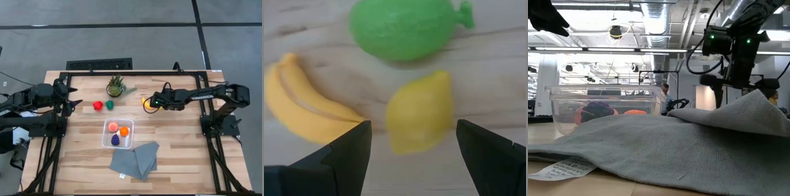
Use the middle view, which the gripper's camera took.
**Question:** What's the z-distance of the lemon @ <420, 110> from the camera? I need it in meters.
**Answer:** 0.109 m

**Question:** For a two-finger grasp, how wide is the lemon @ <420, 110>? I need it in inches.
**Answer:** 1.7 in

